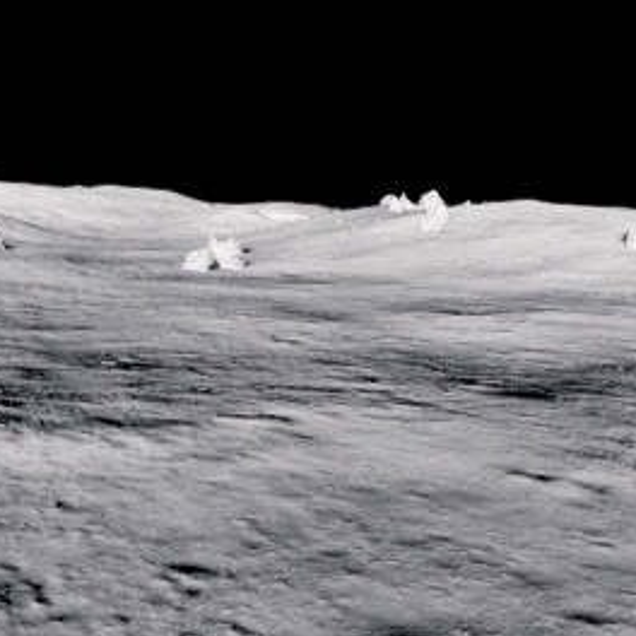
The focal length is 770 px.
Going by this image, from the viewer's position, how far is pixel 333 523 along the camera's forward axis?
528 inches

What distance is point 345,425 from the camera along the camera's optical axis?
67.6ft

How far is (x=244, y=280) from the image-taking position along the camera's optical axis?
2734 inches

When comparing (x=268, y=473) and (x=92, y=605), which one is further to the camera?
(x=268, y=473)

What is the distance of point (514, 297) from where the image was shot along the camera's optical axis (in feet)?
190

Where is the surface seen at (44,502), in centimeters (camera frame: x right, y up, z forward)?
(-495, -342, 1431)

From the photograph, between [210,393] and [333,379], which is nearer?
[210,393]

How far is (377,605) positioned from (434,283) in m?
58.1

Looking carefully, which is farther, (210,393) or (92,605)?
(210,393)

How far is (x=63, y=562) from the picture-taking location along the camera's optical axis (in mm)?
11715

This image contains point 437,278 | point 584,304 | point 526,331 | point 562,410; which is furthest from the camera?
point 437,278

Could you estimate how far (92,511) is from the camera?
45.5 feet

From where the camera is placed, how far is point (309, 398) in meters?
23.9

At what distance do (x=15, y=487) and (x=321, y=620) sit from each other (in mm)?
7792

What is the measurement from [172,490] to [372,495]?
3896 millimetres

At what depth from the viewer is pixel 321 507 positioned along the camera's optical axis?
14.2 meters

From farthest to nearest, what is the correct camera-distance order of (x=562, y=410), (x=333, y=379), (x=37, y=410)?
(x=333, y=379)
(x=562, y=410)
(x=37, y=410)

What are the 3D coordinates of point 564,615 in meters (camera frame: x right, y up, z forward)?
(3.38, -4.08, 10.11)

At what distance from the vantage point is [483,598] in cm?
1060

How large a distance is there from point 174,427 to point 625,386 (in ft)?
54.2

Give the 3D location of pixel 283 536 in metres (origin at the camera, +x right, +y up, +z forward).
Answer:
(-0.55, -3.69, 12.83)

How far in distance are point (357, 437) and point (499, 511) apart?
5.81 metres

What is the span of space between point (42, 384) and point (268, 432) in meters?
9.33
